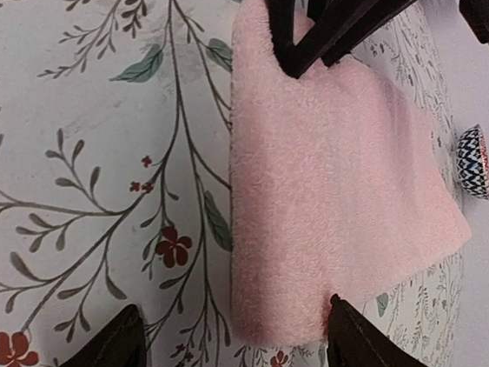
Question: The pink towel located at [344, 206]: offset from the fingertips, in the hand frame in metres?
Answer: right 0.057 m; up 0.006 m; forward 0.061 m

